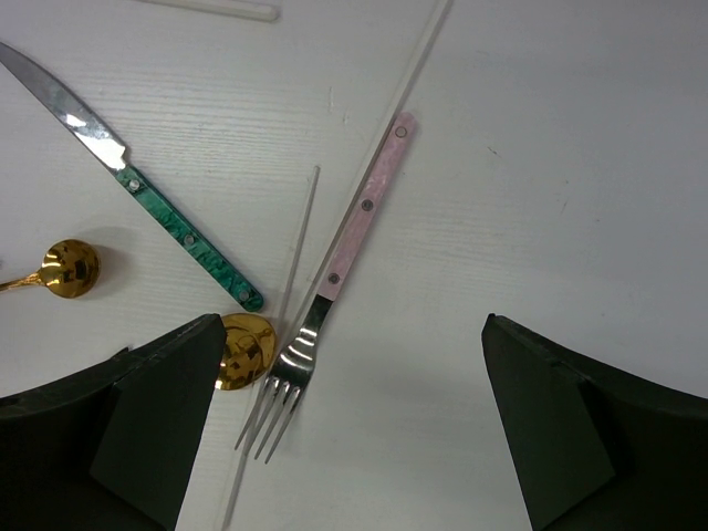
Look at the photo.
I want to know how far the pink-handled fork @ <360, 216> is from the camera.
25.3 cm
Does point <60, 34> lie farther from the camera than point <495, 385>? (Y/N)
Y
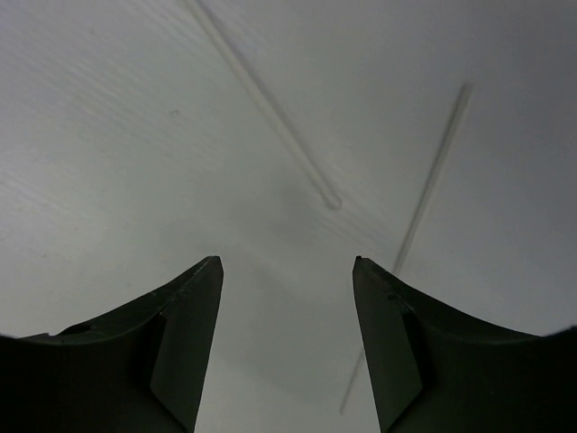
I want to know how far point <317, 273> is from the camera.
22.0 cm
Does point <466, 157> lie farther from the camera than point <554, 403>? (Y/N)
Y
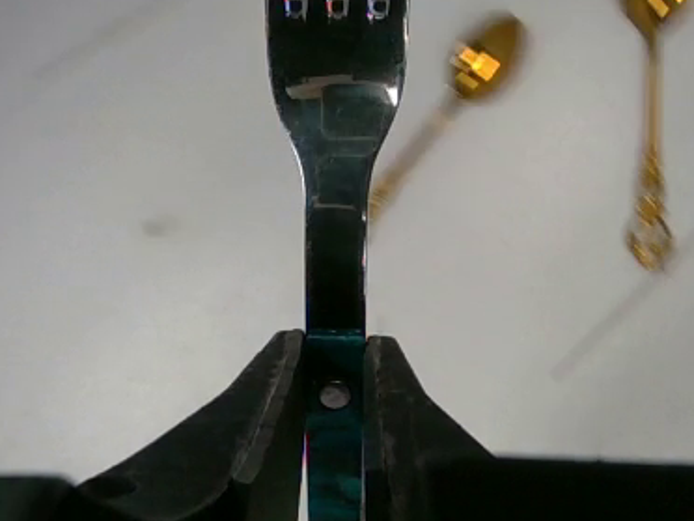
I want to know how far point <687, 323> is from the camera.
40.2 cm
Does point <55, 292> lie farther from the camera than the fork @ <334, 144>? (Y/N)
Y
